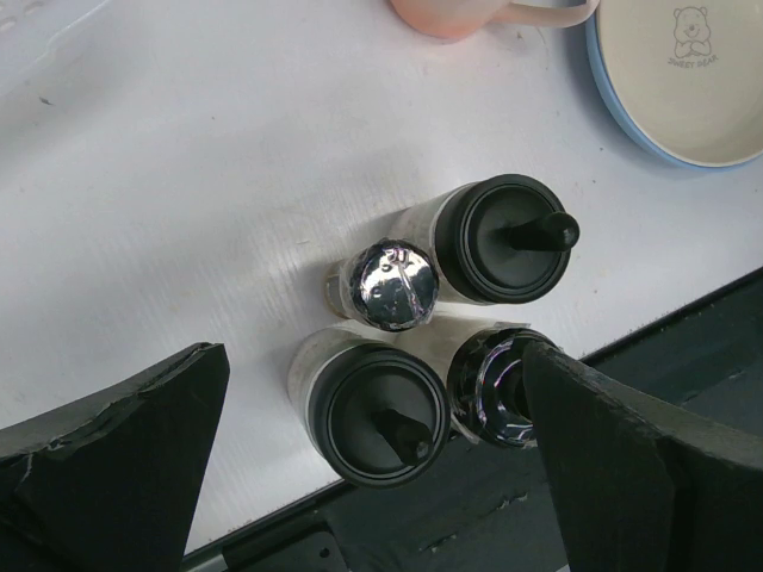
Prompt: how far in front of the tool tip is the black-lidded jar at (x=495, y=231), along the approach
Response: roughly 8.9 cm

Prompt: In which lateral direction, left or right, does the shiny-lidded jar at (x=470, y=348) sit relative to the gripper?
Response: right

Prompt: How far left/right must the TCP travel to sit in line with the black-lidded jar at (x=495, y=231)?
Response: right 5.5 cm

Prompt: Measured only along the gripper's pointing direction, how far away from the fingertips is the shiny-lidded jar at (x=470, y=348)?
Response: roughly 5.5 cm

